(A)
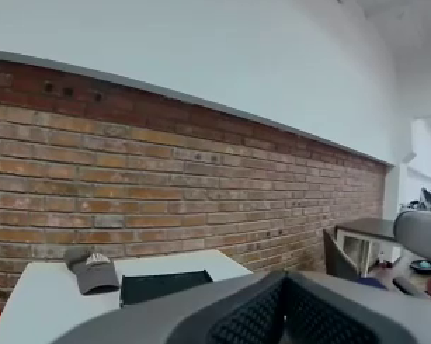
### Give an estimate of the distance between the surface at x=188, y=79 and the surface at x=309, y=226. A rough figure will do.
126 cm or so.

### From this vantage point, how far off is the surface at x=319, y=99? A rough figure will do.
The depth is 124 cm.

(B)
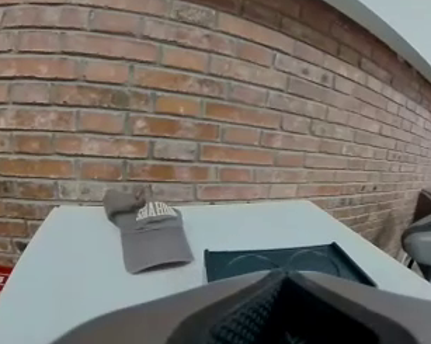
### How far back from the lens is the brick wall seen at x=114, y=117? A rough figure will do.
The brick wall seen at x=114, y=117 sits about 52 cm away.

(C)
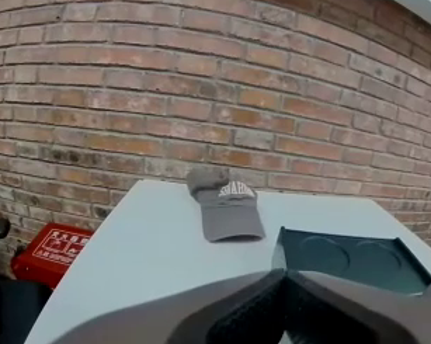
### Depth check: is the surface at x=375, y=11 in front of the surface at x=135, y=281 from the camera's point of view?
No.

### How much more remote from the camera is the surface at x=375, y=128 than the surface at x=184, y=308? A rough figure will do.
48 cm farther.

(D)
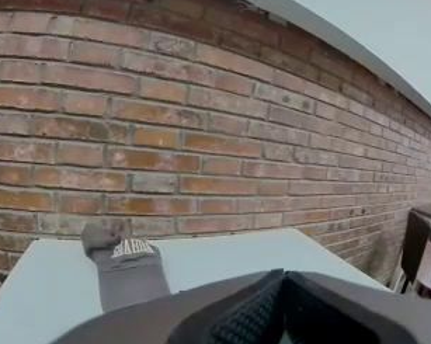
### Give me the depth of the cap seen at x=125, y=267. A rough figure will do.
Approximately 37 cm.

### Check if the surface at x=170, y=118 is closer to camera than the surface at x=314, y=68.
Yes.

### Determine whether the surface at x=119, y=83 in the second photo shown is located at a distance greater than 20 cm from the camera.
Yes.

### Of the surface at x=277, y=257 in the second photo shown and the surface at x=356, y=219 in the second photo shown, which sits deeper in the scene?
The surface at x=356, y=219 in the second photo shown is the more distant one.

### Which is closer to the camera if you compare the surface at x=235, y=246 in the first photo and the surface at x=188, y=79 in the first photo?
The surface at x=188, y=79 in the first photo is nearer.

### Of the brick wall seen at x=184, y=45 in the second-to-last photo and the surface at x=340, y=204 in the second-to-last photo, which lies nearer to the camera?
The brick wall seen at x=184, y=45 in the second-to-last photo is closest.

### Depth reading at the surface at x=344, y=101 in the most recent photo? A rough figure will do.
Depth: 70 cm.

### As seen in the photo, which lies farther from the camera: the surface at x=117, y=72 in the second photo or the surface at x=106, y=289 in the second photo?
The surface at x=117, y=72 in the second photo, by depth.

